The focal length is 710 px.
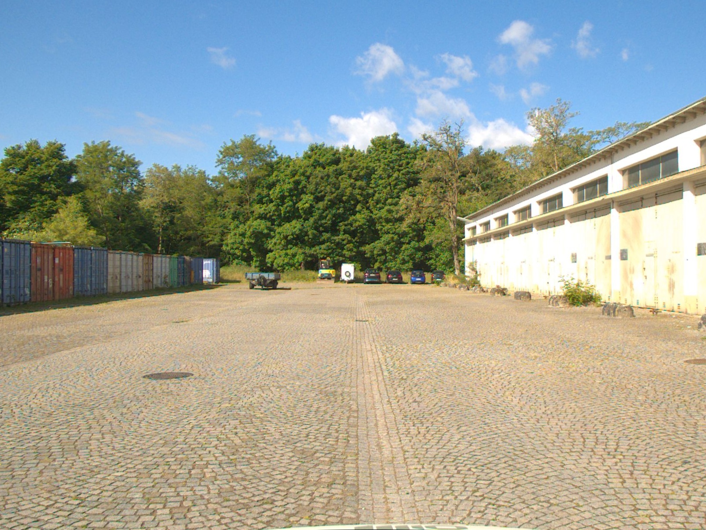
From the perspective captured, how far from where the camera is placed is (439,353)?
13.3 meters

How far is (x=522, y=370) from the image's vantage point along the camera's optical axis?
10.7 m

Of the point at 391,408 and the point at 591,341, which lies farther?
the point at 591,341

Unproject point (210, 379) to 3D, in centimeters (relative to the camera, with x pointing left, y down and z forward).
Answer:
(211, 161, 1064)

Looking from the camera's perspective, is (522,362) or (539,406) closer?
(539,406)

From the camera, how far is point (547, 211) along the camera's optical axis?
36374 millimetres

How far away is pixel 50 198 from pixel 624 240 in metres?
61.8

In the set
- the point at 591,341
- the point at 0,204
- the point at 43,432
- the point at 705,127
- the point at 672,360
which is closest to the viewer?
the point at 43,432

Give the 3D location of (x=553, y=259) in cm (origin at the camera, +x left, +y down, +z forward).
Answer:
(-1003, -24, 3545)

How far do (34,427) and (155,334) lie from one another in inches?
499

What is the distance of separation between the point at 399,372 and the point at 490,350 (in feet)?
10.2

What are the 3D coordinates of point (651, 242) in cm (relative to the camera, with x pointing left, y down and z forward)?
(-1000, -72, 2353)

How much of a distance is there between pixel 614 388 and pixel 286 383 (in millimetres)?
4382

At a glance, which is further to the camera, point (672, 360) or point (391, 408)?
point (672, 360)

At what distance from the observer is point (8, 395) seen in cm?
959

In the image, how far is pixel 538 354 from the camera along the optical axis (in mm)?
12291

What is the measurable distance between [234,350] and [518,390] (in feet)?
23.6

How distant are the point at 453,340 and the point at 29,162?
67.6m

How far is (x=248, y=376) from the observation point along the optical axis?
10892 millimetres

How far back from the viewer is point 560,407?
781 cm

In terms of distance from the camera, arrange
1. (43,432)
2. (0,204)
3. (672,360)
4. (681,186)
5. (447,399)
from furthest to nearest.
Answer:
(0,204), (681,186), (672,360), (447,399), (43,432)

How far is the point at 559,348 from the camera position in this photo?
43.2 ft

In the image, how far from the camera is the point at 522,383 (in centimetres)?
940
